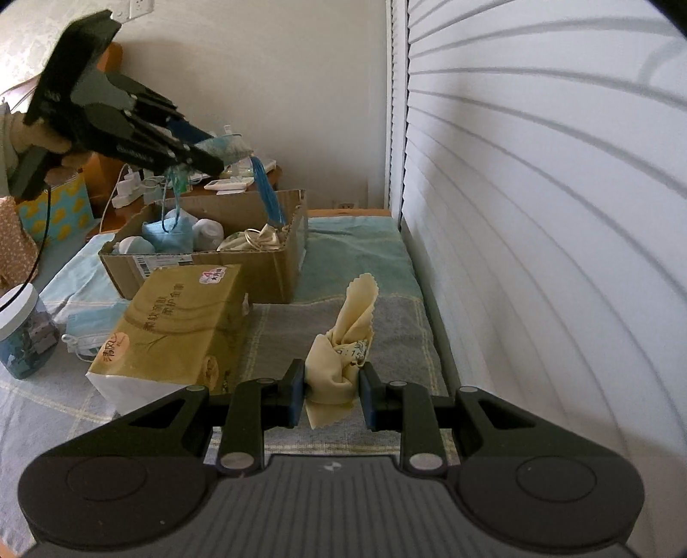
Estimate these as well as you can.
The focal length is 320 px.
relative to the cardboard box at column 180, row 334, is the cream cloth at column 337, row 353 left or right in the picture?
(A) right (B) left
(A)
Is the cream cloth at column 337, row 353 too wide to fit in the gripper, which opens to 1.1 cm?
(A) Yes (B) No
(A)
